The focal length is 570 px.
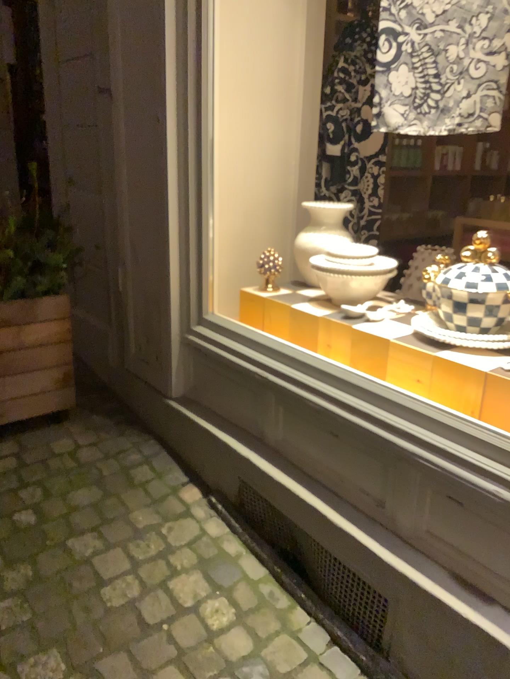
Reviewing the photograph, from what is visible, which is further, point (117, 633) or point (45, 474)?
point (45, 474)

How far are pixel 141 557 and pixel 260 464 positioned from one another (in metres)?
0.45

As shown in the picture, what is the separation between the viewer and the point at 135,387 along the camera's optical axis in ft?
7.93

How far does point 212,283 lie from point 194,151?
0.49 metres

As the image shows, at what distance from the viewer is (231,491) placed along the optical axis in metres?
1.92

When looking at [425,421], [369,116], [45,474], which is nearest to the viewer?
[425,421]

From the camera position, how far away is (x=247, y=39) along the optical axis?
1.96 meters

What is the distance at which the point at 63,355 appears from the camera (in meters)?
2.23

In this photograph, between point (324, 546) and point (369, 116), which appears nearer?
point (324, 546)

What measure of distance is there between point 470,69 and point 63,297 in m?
1.57

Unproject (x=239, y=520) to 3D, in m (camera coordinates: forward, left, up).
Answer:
(1.87, 0.05, -0.62)

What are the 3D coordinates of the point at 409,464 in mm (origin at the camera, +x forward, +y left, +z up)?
(1356, -369, -314)

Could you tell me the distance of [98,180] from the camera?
2.43 metres

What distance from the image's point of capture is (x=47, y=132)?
9.07 feet

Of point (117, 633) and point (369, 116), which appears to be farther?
point (369, 116)

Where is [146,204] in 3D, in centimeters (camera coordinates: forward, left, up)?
(212, 40, 48)

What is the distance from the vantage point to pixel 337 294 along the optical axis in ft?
6.01

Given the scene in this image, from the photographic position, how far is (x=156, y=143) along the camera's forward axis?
2010mm

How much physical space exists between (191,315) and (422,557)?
1.15 metres

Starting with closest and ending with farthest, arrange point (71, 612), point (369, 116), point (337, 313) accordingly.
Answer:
point (71, 612) → point (337, 313) → point (369, 116)

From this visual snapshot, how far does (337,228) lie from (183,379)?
81 centimetres

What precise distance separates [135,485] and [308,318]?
0.85 m

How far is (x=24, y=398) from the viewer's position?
2.19 m
